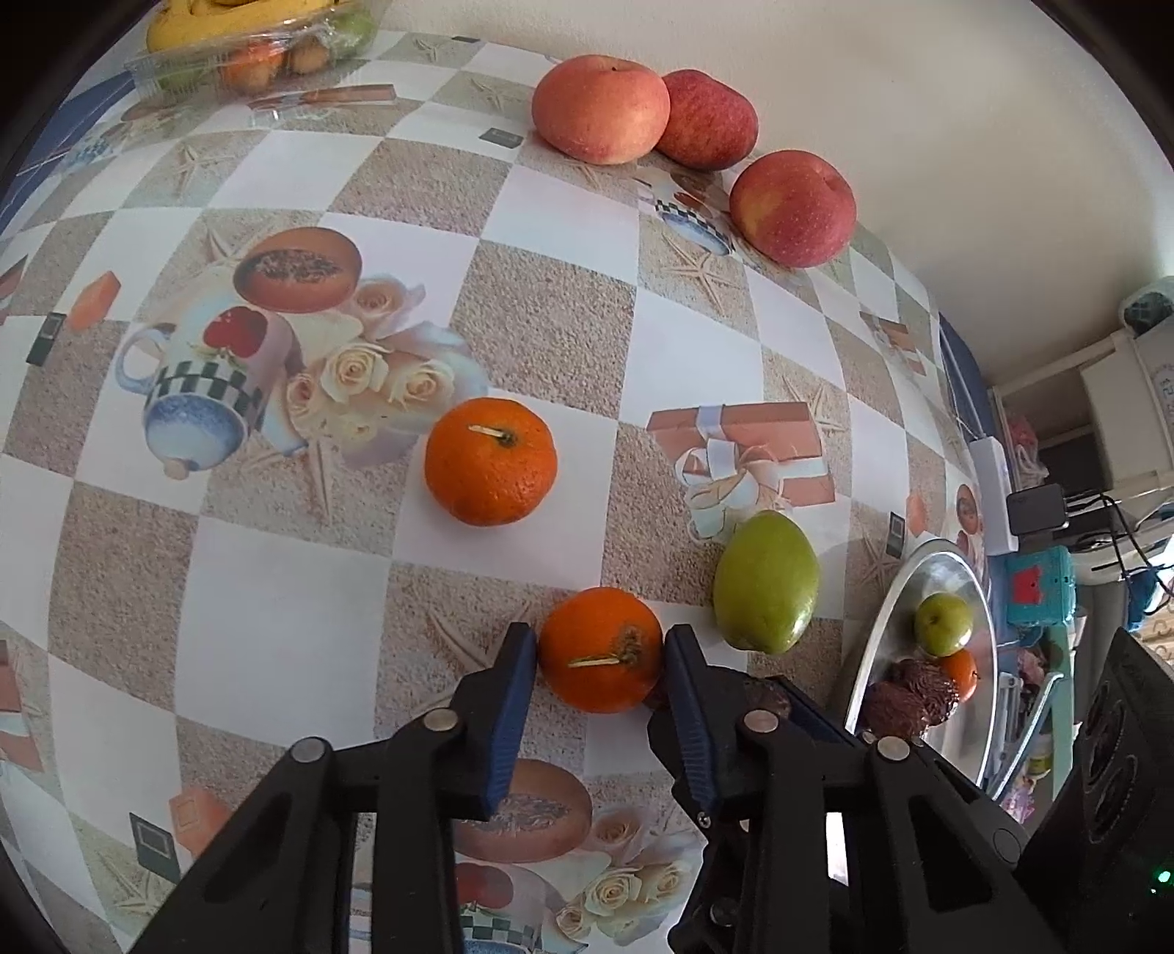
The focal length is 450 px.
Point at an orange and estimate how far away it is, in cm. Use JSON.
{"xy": [491, 461], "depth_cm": 10.7}
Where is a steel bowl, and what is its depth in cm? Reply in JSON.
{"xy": [935, 568], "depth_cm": 20.4}
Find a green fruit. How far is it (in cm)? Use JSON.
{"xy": [768, 571], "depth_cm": 13.4}
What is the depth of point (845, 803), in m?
0.062
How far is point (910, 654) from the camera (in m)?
0.213
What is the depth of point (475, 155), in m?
0.151
